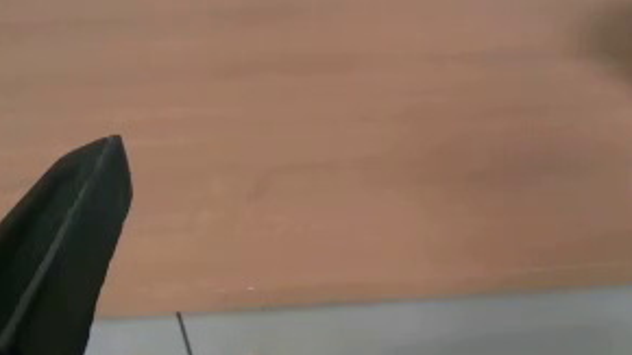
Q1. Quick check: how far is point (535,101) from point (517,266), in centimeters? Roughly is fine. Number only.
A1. 19

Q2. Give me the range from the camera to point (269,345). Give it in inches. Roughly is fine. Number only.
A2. 18

